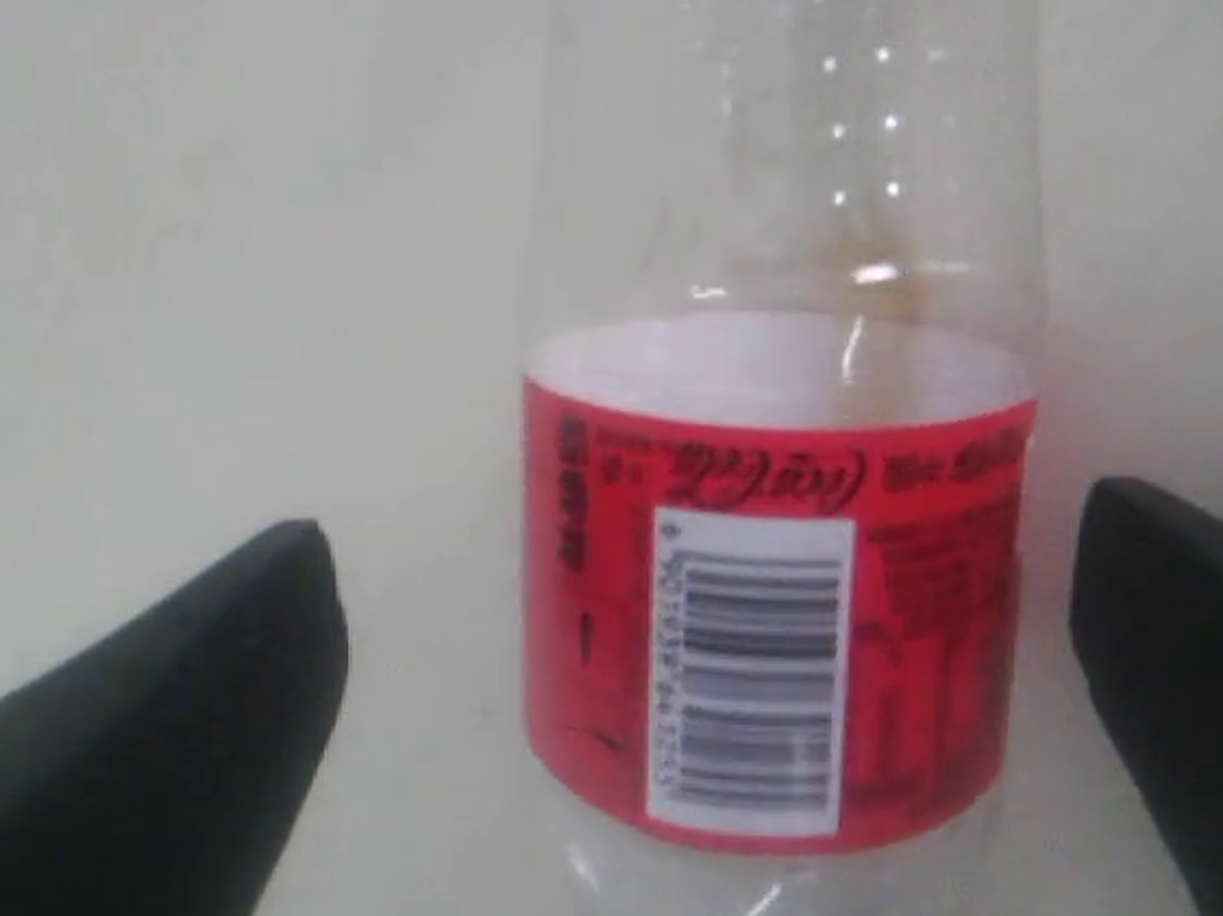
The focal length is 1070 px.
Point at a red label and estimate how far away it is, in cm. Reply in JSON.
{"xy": [906, 666], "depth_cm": 11.0}
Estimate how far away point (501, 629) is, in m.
0.217
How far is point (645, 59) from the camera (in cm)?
18.0
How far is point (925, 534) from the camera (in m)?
0.108
